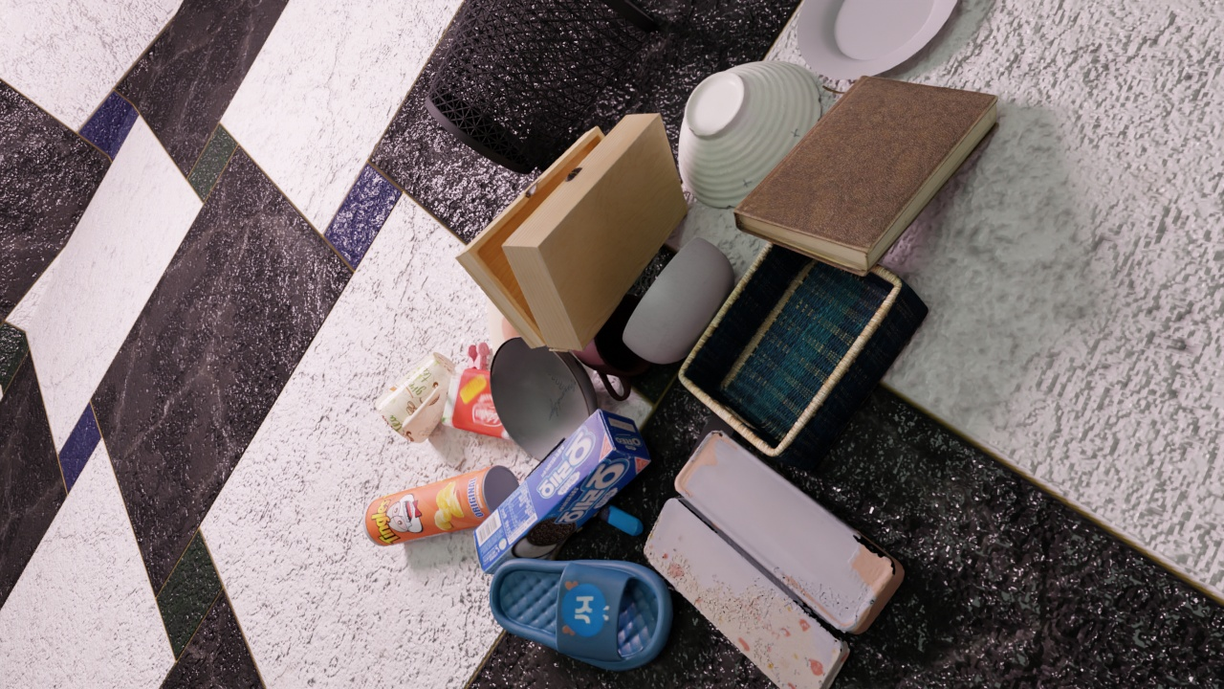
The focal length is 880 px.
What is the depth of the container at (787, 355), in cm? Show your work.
Edges: (881, 267), (751, 445)
True span parallel to the image plane ≈ 20.1 cm
Span in pixels = √((881 − 751)² + (445 − 267)²) = 220 px
Distance from the camera = focal length × true span ÷ span in pixels = 880 × 20.1 ÷ 220 = 80.4 cm
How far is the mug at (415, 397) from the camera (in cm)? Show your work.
Edges: (386, 423), (454, 366)
True span parallel to the image plane ≈ 11.1 cm
Span in pixels = √((454 − 386)² + (423 − 366)²) = 89 px
Distance from the camera = focal length × true span ÷ span in pixels = 880 × 11.1 ÷ 89 = 109.8 cm
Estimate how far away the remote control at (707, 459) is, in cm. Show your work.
Edges: (724, 421), (681, 497)
True span parallel to the image plane ≈ 8.6 cm
Span in pixels = √((724 − 681)² + (497 − 421)²) = 87 px
Distance from the camera = focal length × true span ÷ span in pixels = 880 × 8.6 ÷ 87 = 87.0 cm
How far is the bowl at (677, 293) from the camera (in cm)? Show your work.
Edges: (718, 248), (641, 358)
True span parallel to the image plane ≈ 13.3 cm
Span in pixels = √((718 − 641)² + (358 − 248)²) = 134 px
Distance from the camera = focal length × true span ÷ span in pixels = 880 × 13.3 ÷ 134 = 87.3 cm
